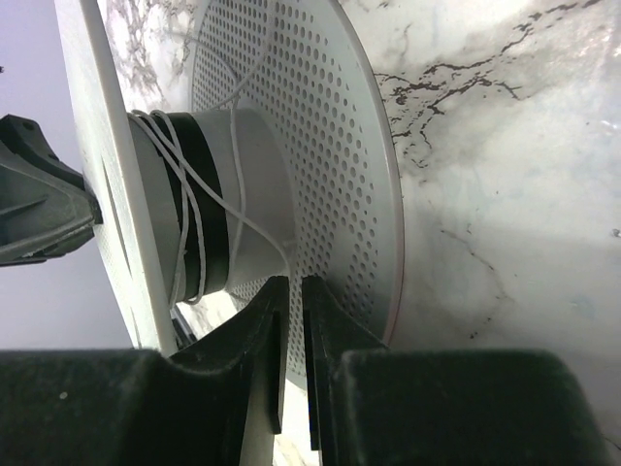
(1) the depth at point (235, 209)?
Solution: Around 5.7 inches.
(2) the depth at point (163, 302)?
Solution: Around 3.7 inches.
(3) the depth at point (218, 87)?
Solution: Around 7.6 inches.
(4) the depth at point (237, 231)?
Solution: Around 5.8 inches.
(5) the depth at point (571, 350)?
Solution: Around 2.9 inches.
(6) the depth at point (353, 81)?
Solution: Around 4.2 inches.
